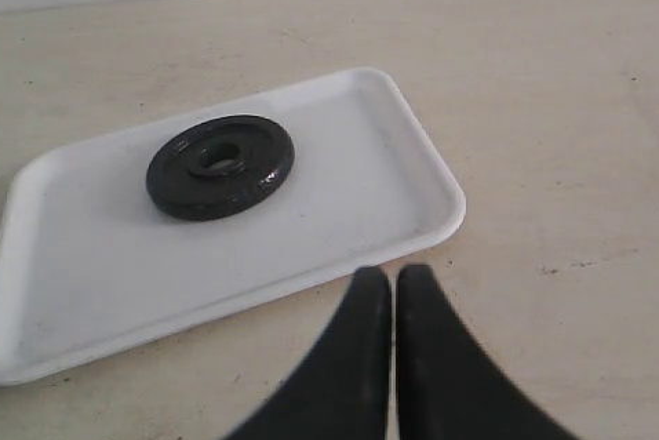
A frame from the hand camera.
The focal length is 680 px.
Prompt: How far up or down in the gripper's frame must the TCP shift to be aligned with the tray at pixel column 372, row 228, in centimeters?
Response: down: 11.4

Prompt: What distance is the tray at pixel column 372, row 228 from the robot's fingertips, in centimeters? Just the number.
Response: 26.5

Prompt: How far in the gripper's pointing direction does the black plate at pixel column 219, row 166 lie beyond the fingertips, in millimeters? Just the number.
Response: 307

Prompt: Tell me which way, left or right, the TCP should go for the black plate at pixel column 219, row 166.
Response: left

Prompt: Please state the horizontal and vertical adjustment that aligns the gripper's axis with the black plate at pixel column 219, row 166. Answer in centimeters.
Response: left: 11.2, then down: 10.5

